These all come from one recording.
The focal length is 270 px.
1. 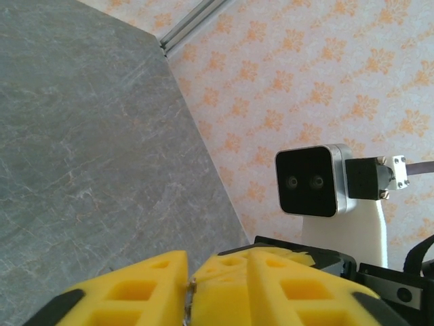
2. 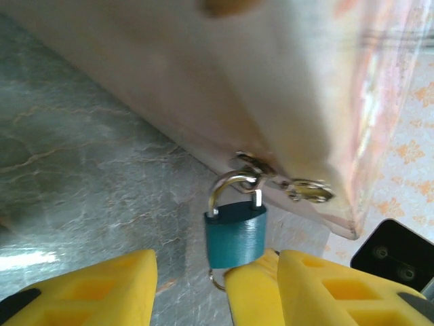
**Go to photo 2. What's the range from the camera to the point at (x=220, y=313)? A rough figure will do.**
0.24 metres

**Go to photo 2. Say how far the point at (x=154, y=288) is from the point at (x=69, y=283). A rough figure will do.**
0.03 metres

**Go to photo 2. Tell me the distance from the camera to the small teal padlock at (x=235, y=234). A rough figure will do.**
0.11 metres

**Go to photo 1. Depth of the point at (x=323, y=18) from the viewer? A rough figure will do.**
0.57 metres

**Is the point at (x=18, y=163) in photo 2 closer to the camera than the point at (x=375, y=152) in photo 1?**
Yep

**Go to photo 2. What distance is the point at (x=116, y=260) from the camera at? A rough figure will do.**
0.08 metres

